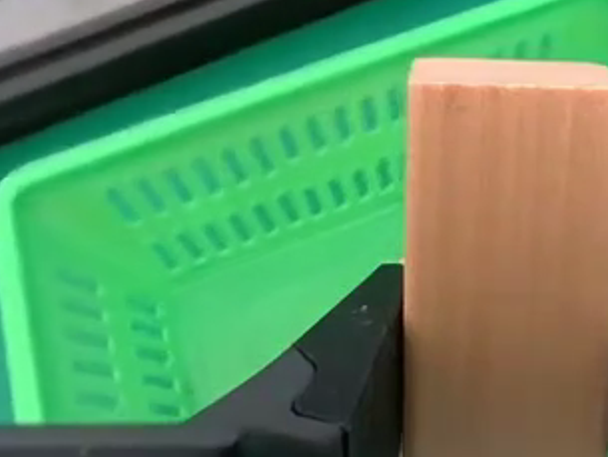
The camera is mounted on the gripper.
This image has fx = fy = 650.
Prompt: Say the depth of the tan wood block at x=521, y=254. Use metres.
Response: approx. 0.078 meters

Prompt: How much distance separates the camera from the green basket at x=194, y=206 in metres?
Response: approx. 0.168 meters

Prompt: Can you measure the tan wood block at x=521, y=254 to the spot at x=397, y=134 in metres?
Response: approx. 0.093 meters

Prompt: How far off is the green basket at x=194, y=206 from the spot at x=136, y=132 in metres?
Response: approx. 0.025 meters

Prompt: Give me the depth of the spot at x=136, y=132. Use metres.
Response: approx. 0.152 meters

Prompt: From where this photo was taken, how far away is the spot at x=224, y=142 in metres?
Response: approx. 0.155 meters

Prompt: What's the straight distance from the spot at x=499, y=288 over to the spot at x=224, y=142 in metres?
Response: approx. 0.091 meters

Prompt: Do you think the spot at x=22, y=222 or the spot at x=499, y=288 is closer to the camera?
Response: the spot at x=499, y=288

